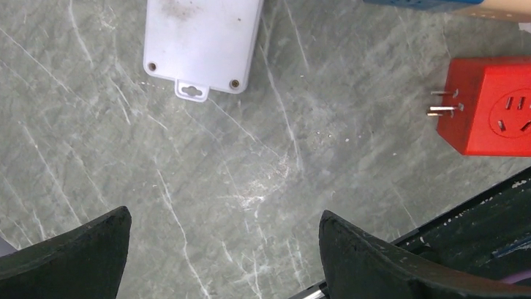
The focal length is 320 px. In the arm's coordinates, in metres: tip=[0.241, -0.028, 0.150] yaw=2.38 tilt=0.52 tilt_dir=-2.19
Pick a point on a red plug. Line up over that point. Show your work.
Red plug: at (493, 111)
Where the gripper would land: (244, 138)
Gap right in the image ≈ 0.163 m
Gap up in the image ≈ 0.039 m
Image right, in the arm's axes = (cos(yaw), sin(yaw)) = (cos(2.38), sin(2.38)) = (-0.724, 0.690)
Image up, in the arm's axes = (-sin(yaw), cos(yaw)) = (-0.690, -0.724)
Move = gap right · image right + gap up · image up = 0.163 · (-0.724, 0.690) + 0.039 · (-0.690, -0.724) = (-0.145, 0.084) m
New position = tip + move = (0.241, -0.028) + (-0.145, 0.084) = (0.096, 0.056) m
Distance to move = √((-0.145)² + 0.084²) = 0.168 m
Already lined up (within 0.02 m)? 0.168 ≥ 0.02, so no
